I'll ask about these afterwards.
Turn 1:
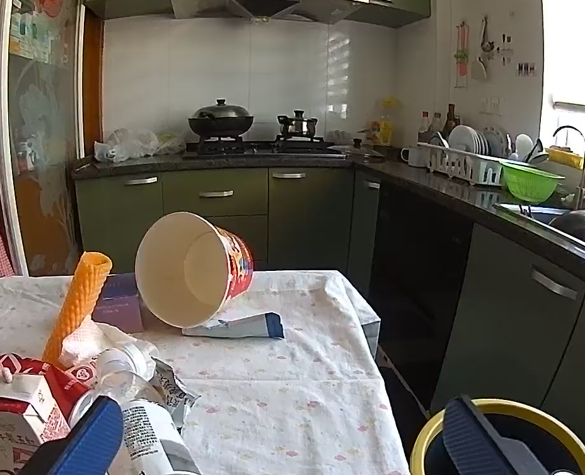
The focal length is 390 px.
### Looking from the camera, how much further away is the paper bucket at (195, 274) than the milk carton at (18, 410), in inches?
11.4in

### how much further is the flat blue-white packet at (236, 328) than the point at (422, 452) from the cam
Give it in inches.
4.6in

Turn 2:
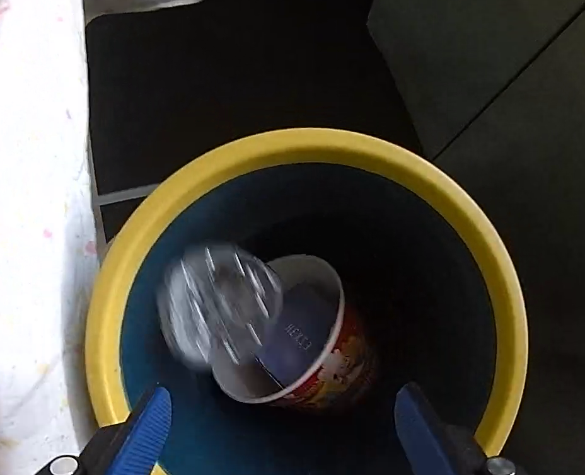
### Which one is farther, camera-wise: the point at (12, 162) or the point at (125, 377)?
the point at (125, 377)

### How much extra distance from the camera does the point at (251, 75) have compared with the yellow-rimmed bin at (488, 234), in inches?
27.7in

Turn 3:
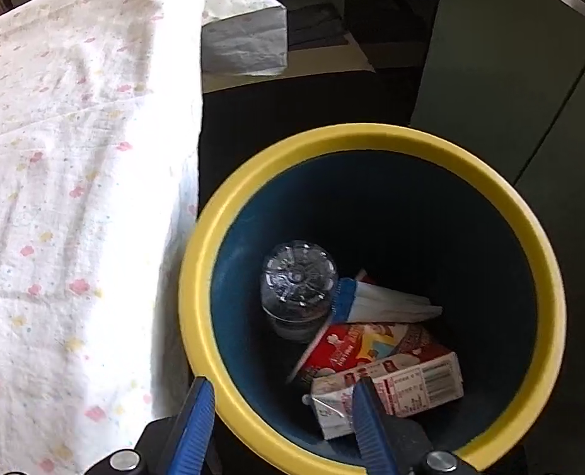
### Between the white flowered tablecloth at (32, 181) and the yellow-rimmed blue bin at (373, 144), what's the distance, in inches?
8.9in

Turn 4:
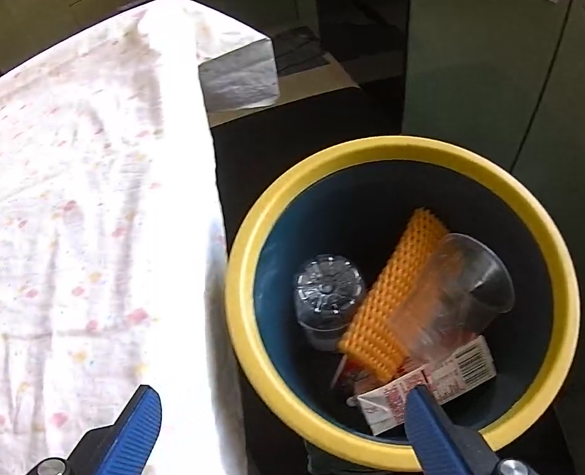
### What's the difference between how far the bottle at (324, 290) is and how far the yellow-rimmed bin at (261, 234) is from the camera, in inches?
1.8in

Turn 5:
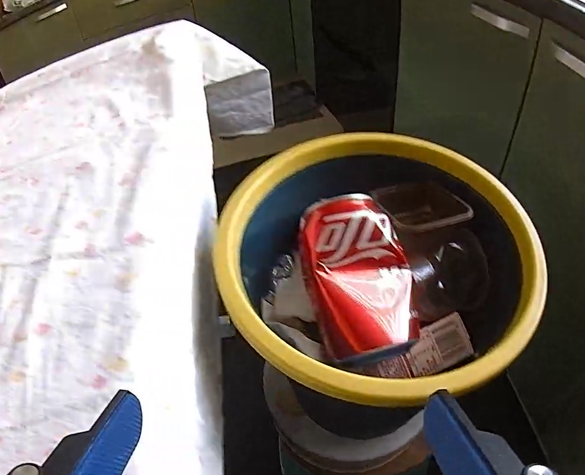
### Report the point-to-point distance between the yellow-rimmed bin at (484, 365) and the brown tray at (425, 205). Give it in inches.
5.9in

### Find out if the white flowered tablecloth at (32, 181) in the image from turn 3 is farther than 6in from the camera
yes

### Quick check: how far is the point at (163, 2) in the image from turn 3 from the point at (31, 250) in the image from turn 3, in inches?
9.2in

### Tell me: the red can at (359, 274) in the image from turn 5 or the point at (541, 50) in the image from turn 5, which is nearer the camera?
the red can at (359, 274) in the image from turn 5

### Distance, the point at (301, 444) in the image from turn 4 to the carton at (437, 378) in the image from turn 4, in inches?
23.2in

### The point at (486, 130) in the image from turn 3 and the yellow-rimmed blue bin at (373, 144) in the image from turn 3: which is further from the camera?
the point at (486, 130) in the image from turn 3

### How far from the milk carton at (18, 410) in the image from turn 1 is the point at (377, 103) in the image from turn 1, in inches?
91.8in

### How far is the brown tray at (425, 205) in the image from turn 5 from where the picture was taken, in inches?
11.9in

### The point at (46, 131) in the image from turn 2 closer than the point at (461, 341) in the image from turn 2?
yes

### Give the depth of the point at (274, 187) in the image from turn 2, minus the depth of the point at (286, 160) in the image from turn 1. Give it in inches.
-57.8in

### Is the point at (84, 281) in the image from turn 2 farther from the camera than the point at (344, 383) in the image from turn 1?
no

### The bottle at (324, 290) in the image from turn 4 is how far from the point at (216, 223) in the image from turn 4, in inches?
3.9in

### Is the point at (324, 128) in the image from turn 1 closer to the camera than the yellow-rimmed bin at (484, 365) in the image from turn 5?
no

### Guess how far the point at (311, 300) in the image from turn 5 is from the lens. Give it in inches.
10.3in

